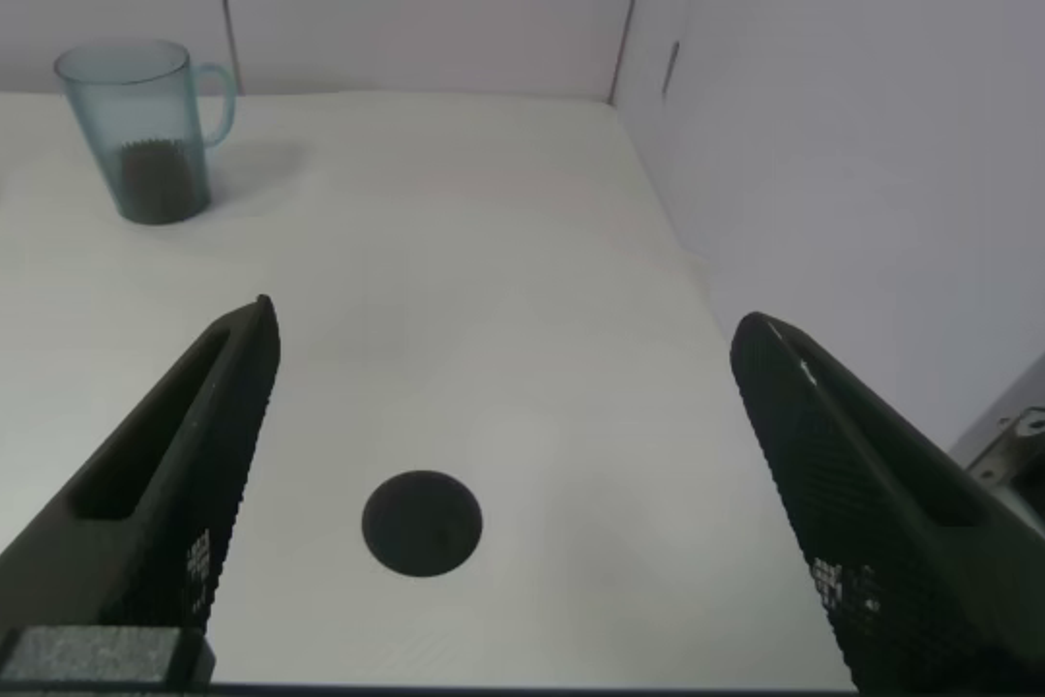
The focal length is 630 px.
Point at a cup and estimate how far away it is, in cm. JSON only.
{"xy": [128, 136], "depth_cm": 41.9}
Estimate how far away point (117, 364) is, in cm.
36.6
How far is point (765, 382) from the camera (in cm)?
11.2
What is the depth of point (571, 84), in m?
0.686
